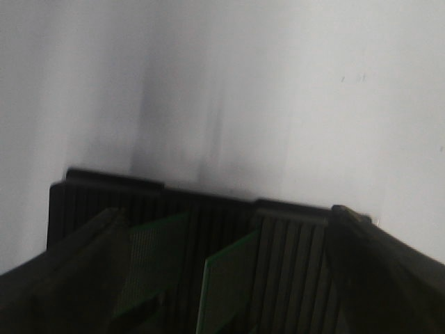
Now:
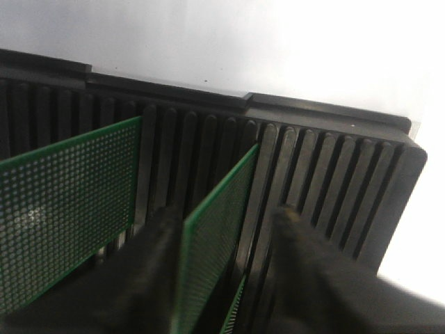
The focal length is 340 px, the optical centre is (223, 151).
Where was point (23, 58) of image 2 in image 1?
[127, 180]
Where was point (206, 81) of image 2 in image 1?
[231, 191]
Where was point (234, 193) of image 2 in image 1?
[241, 257]
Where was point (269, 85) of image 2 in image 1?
[271, 194]
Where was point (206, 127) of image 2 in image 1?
[228, 219]
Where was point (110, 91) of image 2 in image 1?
[174, 198]
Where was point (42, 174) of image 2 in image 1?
[140, 239]
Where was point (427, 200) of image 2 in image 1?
hidden
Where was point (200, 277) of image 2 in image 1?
[217, 302]
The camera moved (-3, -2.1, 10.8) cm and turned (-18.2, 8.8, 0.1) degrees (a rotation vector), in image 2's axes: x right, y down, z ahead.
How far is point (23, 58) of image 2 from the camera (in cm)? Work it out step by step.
Match in image 1: (127, 180)
Lens distortion: small
Corrected for the turn = (127, 180) rotated by (18.2, -8.8, -0.1) degrees = (64, 69)
Shift in x = 64 − 23 = 41 px
Pixels from centre = 64 − 223 = -159 px
Depth = (focal length × move right − pixels from centre × move ahead) / shift = (340 × (-3) − (-159) × 10.8) / 41 = (-1020 − (-1717.2)) / 41 = 697.2 / 41 = 17.0 cm
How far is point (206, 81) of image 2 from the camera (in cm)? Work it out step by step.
Match in image 1: (231, 191)
Lens distortion: small
Corrected for the turn = (231, 191) rotated by (18.2, -8.8, -0.1) degrees = (178, 82)
Shift in x = 178 − 206 = -28 px
Pixels from centre = 178 − 223 = -45 px
Depth = (focal length × move right − pixels from centre × move ahead) / shift = (340 × (-3) − (-45) × 10.8) / (-28) = (-1020 − (-486)) / (-28) = -534 / (-28) = 19.1 cm
